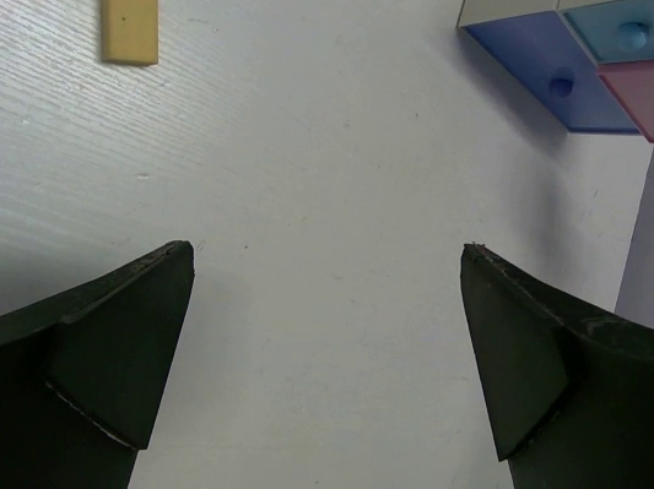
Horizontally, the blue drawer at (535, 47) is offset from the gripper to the right.
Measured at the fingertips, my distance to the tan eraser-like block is 149 millimeters.
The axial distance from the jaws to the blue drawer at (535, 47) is 250 millimeters.
